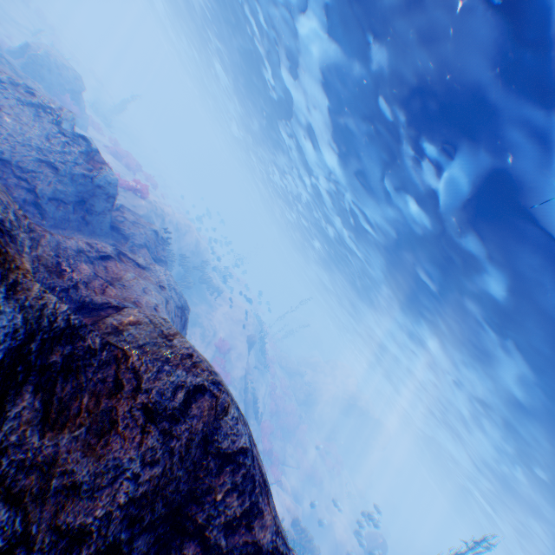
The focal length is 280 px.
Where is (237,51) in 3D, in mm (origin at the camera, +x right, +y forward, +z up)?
(-2856, 19656, 16001)

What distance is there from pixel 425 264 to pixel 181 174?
78618 millimetres

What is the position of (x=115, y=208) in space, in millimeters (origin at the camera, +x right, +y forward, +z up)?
(-5878, 10086, 2506)

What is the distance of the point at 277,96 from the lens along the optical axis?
1738cm

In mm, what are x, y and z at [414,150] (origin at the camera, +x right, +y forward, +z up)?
(4522, 9188, 4206)

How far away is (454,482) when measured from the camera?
33.5 m

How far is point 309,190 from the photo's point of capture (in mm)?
22203

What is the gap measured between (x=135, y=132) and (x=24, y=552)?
177 ft

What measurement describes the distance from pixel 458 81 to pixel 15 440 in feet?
30.9

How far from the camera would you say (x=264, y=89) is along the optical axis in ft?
62.2

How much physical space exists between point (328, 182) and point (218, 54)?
17640 millimetres

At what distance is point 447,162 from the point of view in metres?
8.23

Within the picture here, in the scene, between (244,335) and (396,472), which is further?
(396,472)

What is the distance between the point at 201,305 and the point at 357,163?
47.8 ft

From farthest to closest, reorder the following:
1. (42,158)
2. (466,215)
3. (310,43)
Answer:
(310,43), (466,215), (42,158)

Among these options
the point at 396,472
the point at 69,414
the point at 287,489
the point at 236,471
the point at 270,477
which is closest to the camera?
the point at 69,414

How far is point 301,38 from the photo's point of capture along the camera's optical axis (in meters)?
11.6

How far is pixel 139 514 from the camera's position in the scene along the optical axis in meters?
1.73

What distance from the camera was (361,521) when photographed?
1562 cm

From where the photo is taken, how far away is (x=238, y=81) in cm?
2331

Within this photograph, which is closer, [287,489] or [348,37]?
[348,37]

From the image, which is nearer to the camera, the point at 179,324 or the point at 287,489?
the point at 179,324

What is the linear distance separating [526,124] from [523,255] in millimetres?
3506
